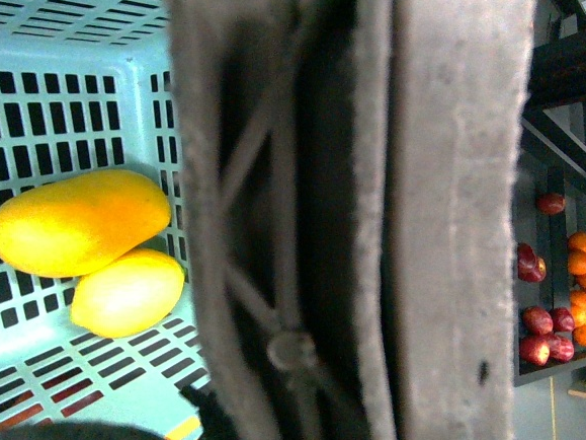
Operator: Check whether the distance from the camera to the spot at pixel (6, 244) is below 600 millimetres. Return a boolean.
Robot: true
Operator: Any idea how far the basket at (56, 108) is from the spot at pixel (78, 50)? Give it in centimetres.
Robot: 4.3
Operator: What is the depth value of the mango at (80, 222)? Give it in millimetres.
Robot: 248
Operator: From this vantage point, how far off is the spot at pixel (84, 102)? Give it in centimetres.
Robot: 28.7
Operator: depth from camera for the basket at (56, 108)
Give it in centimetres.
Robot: 27.4
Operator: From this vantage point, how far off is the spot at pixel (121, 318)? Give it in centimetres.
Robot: 27.9
